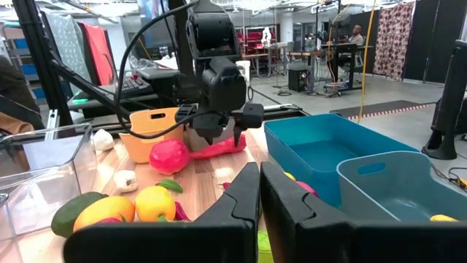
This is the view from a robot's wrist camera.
Input: For the green vegetable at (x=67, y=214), the stationary target, which direction must the teal bin at (x=391, y=191) be moved horizontally in the image?
Output: Left
Input: Does the gripper overshoot the teal bin at (x=391, y=191) with its fingertips when it advances 40 cm in its pointing direction? Return a boolean.
Output: True
Input: i'm wondering: would 9 cm forward leave the fingertips short of the green vegetable? Return a boolean.
Output: True
